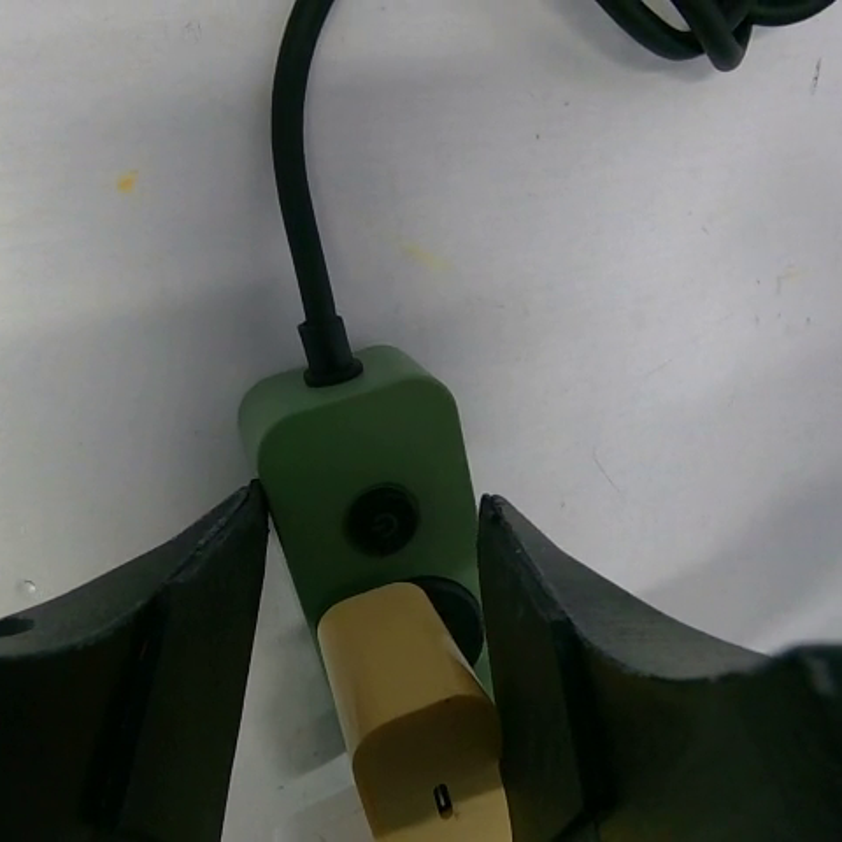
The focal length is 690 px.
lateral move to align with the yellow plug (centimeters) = right by 0.9
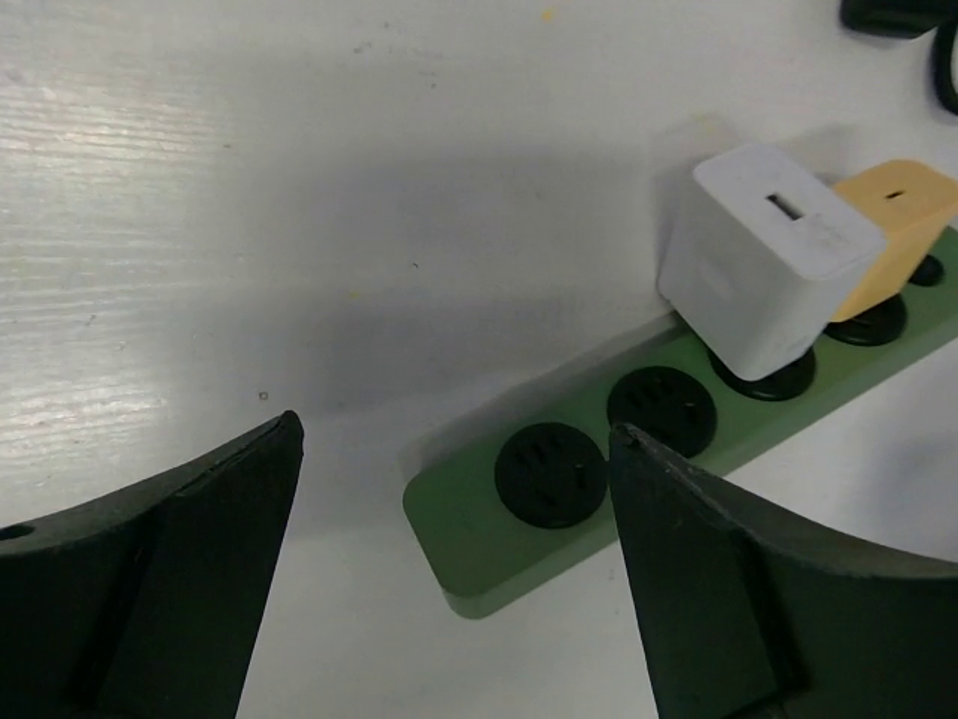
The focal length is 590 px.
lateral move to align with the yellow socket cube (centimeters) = right by 14.4
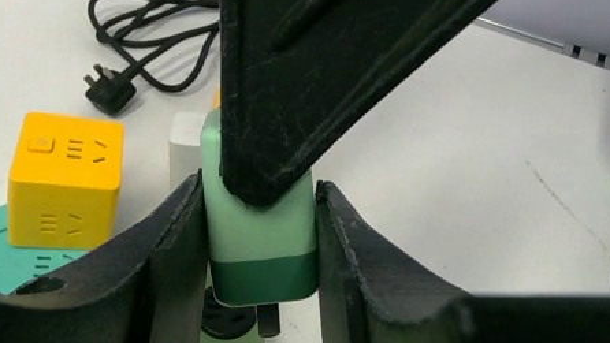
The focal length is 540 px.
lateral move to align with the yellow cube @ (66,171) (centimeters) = left by 12.0
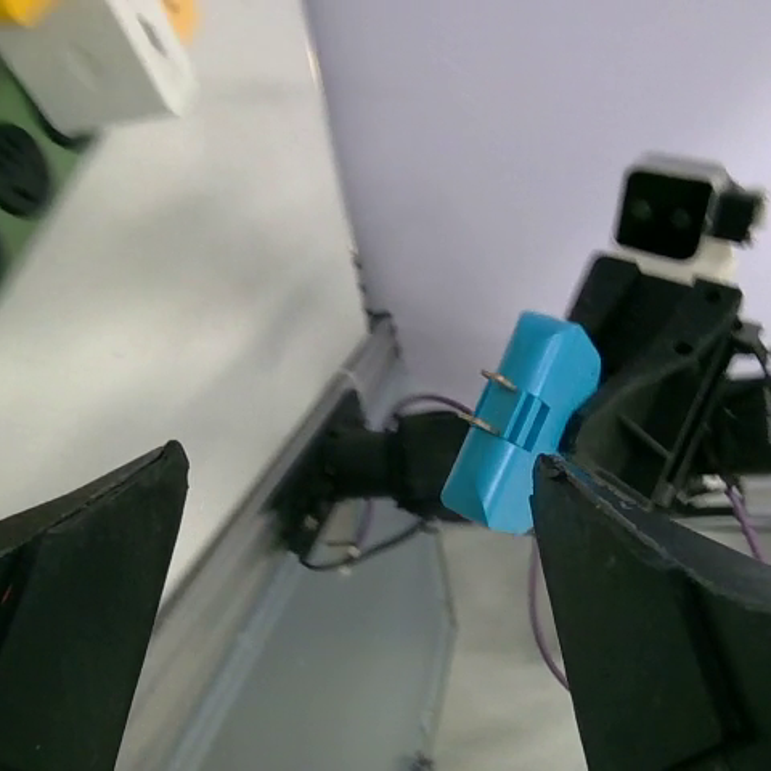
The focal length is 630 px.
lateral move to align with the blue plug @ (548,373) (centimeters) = right by 6.1
